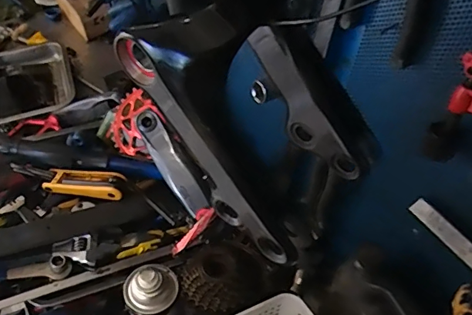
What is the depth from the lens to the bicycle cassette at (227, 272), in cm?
60.1
